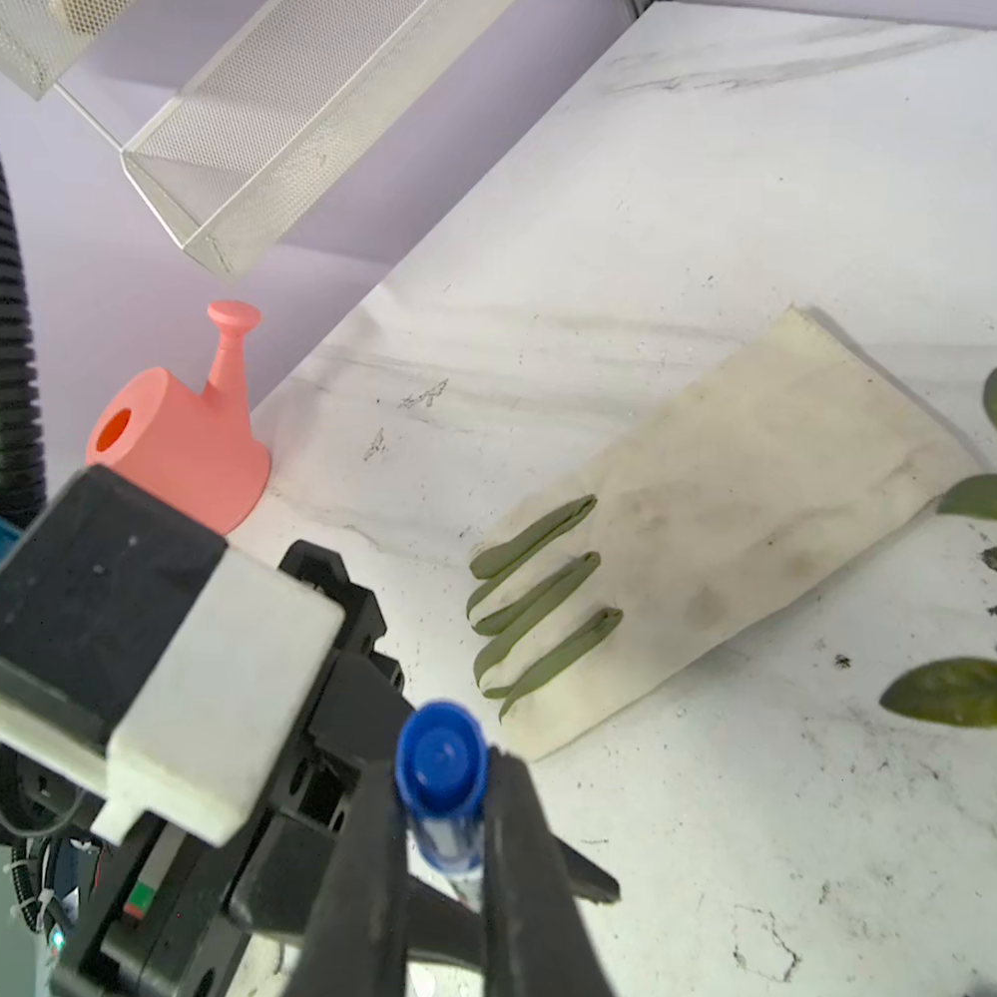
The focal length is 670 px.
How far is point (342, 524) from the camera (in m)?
0.512
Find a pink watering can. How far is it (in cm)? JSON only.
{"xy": [172, 437], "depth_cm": 53.2}
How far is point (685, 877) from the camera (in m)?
0.280
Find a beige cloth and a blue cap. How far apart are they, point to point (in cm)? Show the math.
Beige cloth: at (790, 458), depth ≈ 33.9 cm
Blue cap: at (438, 748), depth ≈ 8.5 cm
Offset across the image ≈ 18.0 cm
Depth offset = 33.9 − 8.5 = 25.4 cm
Distance = √(offset across the image² + depth offset²) = √(18.0² + 25.4²) = 31.1 cm
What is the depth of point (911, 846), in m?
0.248
